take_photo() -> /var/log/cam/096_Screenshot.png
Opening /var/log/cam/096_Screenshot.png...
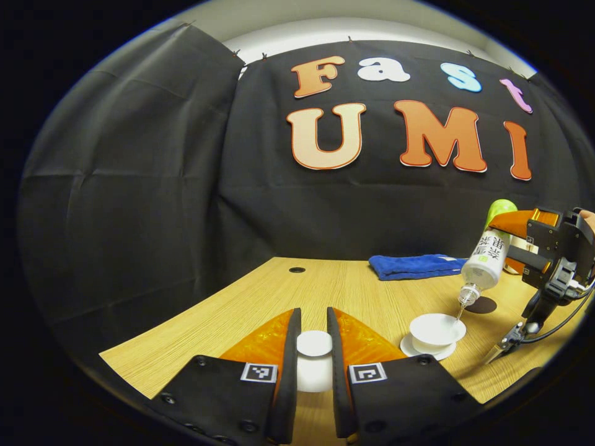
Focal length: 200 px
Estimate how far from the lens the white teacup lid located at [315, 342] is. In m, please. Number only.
0.099

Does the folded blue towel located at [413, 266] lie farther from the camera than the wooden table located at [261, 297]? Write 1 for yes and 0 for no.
1

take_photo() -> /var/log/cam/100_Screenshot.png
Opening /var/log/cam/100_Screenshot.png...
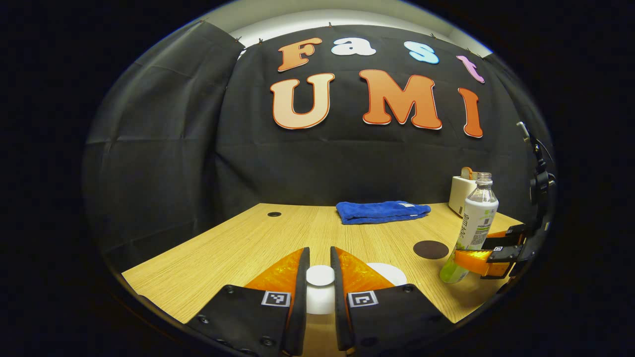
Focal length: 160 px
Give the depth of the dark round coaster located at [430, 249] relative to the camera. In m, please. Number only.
0.287

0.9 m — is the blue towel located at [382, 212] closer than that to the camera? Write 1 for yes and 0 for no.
1

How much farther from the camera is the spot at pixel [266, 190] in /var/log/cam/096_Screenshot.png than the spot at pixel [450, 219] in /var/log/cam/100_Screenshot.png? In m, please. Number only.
0.402

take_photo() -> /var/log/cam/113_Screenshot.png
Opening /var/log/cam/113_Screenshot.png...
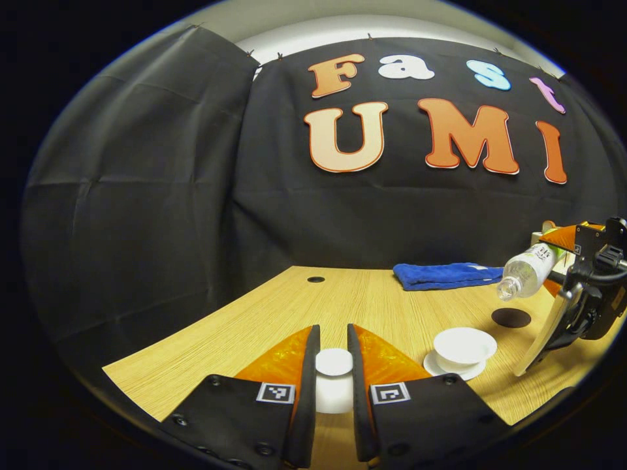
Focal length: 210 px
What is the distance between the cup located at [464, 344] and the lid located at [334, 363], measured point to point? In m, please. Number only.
0.215

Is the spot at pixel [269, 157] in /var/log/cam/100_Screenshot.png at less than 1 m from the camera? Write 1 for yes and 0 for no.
1

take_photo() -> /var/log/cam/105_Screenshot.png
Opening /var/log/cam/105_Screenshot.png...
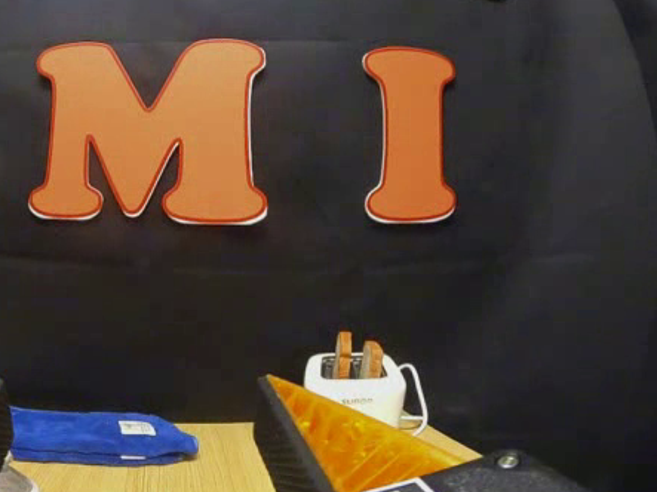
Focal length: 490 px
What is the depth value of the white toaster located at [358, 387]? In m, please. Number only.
0.525

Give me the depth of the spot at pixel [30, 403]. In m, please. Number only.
0.615

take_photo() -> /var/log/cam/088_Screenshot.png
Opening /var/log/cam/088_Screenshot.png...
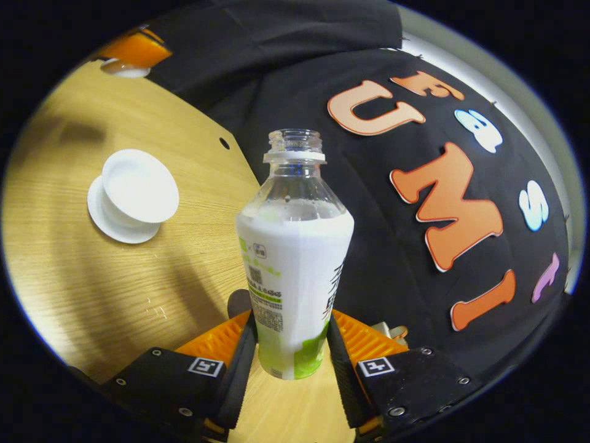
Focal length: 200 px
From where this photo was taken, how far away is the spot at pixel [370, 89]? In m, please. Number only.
0.546

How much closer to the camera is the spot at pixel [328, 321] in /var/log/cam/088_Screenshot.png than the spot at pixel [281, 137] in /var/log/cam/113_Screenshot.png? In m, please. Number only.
0.679

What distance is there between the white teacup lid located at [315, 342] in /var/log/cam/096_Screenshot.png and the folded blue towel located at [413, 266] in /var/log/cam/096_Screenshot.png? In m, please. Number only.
0.575

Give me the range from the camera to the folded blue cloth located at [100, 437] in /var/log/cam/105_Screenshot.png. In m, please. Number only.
0.554

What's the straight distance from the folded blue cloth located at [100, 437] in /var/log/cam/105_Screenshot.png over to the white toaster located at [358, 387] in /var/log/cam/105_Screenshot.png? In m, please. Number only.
0.350

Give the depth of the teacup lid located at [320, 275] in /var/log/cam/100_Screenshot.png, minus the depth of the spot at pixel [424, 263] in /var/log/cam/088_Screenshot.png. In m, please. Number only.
-0.364

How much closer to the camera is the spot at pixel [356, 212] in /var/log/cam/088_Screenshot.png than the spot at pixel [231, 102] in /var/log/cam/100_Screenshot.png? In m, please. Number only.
0.167

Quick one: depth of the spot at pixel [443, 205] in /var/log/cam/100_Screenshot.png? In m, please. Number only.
0.567

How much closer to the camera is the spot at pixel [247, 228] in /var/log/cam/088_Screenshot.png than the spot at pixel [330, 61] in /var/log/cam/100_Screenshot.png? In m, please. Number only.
0.514

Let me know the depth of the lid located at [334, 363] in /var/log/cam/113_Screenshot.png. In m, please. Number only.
0.096

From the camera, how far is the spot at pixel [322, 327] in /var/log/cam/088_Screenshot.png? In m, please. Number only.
0.109

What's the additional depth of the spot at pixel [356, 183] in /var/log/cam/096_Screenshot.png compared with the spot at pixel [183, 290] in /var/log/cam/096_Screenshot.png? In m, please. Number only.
0.165

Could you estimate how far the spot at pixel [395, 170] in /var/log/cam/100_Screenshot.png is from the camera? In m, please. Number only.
0.630

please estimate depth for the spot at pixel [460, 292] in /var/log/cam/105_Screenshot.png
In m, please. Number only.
0.726

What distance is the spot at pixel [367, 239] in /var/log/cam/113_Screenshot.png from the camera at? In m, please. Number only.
0.725

